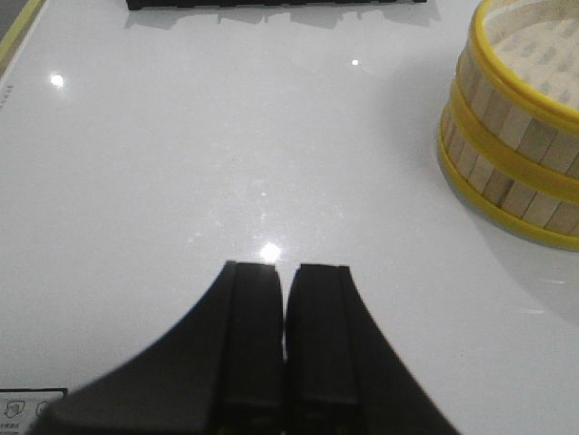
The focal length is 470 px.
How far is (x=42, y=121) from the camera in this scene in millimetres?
497

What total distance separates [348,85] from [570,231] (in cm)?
26.6

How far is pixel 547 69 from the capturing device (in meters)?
0.378

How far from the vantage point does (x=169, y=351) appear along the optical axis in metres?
0.079

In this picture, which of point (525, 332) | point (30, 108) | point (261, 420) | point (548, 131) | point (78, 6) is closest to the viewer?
point (261, 420)

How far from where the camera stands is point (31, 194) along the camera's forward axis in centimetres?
43.7

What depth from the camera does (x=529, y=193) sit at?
36.4cm

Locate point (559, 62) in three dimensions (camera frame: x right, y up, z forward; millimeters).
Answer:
(220, 126, 380)

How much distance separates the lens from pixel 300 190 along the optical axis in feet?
1.419

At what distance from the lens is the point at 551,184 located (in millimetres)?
345

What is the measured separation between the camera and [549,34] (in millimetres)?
396

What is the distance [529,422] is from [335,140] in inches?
11.15

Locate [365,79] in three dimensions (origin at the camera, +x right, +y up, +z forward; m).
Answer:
(0.086, 0.156, 0.525)

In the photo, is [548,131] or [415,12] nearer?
[548,131]

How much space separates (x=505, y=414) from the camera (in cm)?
31.8

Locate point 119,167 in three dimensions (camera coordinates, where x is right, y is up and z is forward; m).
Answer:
(-0.166, 0.049, 0.454)

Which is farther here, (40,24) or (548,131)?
(40,24)

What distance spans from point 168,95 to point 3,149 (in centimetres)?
17.4

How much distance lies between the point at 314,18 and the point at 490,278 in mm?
400

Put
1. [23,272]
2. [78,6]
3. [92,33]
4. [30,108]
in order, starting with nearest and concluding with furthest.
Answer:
[23,272] < [30,108] < [92,33] < [78,6]

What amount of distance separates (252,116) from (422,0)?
0.303m

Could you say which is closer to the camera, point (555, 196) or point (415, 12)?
point (555, 196)

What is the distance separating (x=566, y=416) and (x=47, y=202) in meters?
0.444
